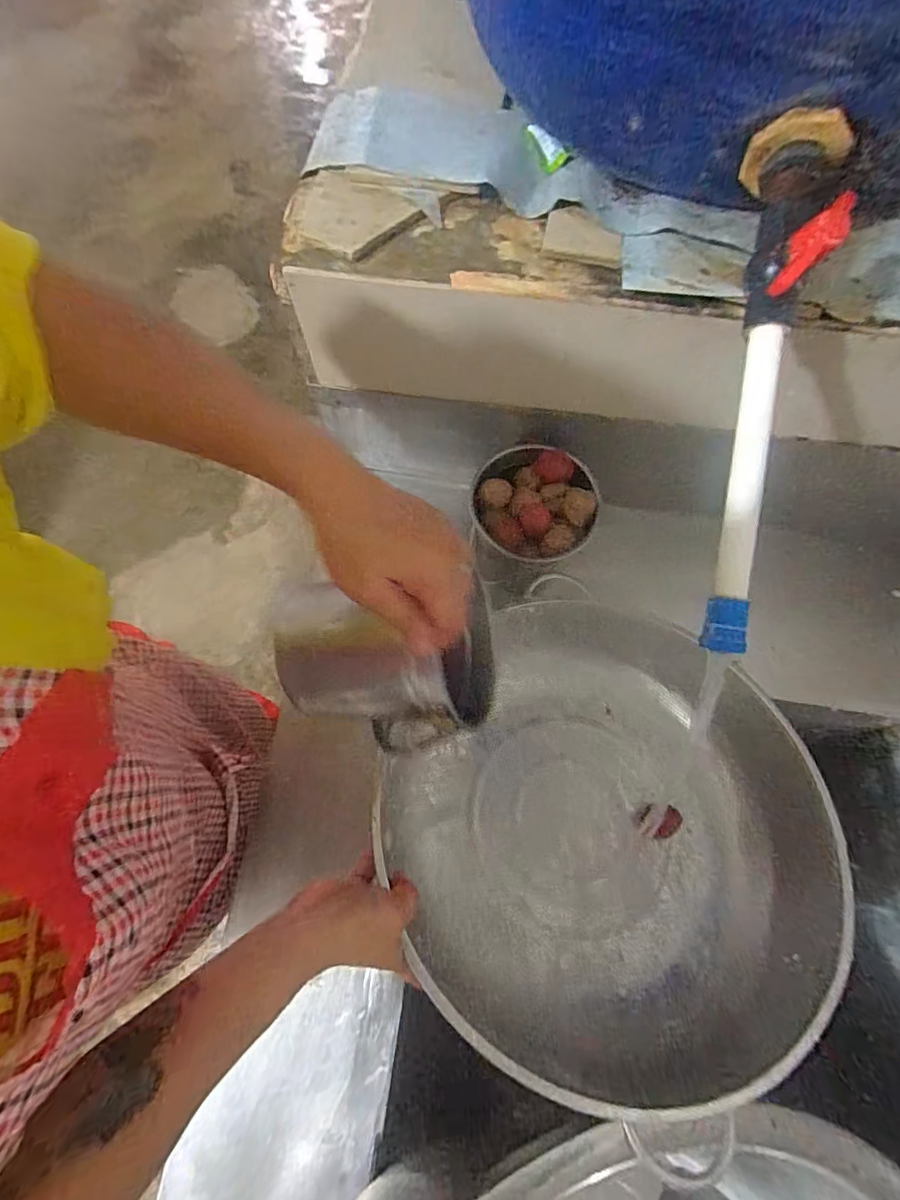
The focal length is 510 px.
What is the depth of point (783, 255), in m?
0.32
